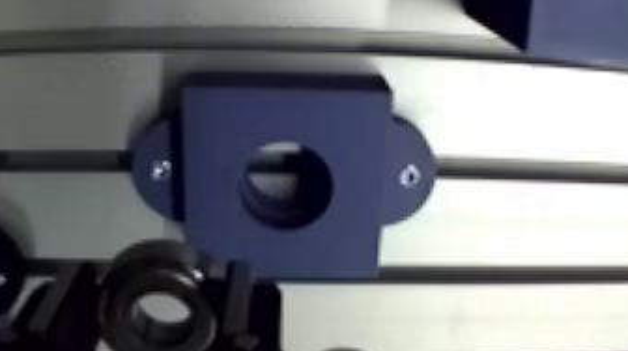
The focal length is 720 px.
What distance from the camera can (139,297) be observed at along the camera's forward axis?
17.1 centimetres

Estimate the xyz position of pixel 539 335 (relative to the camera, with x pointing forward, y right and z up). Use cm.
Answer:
(32.4, 10.8, -7.5)

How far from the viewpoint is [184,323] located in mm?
179

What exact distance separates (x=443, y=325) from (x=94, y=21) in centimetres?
20.0

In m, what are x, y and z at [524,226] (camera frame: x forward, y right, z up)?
(0.302, 0.091, -0.022)

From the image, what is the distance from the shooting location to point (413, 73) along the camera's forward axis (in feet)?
0.91

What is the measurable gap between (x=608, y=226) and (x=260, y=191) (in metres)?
0.16

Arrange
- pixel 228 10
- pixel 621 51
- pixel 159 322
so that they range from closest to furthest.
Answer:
1. pixel 159 322
2. pixel 621 51
3. pixel 228 10

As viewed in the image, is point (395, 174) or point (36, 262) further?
point (36, 262)

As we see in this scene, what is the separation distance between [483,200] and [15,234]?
201mm

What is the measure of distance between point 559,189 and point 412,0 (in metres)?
0.10

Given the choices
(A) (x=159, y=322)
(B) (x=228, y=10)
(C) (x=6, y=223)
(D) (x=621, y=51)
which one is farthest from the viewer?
(C) (x=6, y=223)

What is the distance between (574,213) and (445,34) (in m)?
0.10

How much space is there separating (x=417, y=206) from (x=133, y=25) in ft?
0.43

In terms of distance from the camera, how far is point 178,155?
0.892 feet

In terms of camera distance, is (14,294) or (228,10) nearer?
(228,10)

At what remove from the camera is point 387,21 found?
0.877 feet

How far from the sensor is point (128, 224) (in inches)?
11.55

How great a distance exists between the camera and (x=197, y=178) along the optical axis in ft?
0.85

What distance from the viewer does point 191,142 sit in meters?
0.26

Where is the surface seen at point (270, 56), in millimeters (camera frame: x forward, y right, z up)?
(271, -17, 45)

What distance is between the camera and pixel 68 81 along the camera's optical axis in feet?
0.89

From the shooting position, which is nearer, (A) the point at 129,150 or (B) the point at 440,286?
(A) the point at 129,150
